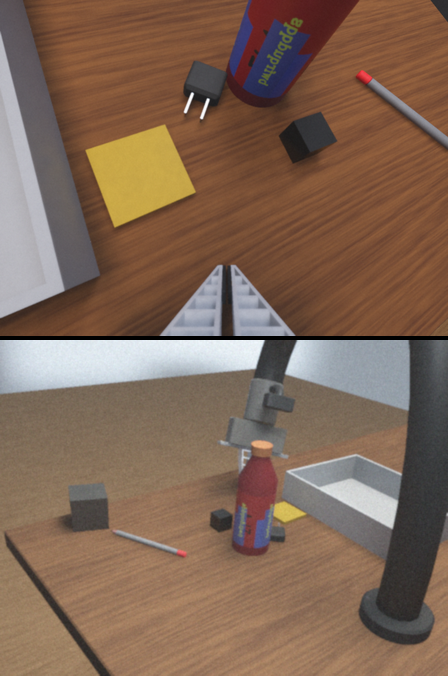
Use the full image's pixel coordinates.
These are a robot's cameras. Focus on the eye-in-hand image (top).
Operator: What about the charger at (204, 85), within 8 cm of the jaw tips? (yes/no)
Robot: no
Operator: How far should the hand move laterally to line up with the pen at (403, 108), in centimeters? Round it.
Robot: 17 cm right
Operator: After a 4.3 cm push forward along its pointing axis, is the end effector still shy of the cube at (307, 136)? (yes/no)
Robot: no
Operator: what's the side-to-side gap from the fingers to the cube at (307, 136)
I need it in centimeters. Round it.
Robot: 6 cm right
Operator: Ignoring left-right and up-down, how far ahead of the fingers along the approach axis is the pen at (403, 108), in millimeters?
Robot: 78 mm
